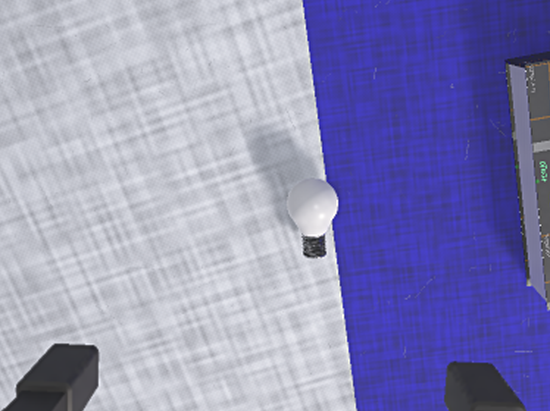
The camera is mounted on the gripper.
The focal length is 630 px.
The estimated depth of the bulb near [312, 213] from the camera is 340mm.
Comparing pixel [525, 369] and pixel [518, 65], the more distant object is pixel [525, 369].
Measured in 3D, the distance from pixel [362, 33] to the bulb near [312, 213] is 103mm.
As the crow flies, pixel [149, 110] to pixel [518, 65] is 201mm.
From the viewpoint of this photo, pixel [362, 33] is 337mm away.
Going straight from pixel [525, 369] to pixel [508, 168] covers 133mm.
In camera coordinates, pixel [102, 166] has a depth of 364mm.
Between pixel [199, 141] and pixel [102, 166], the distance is 59mm.
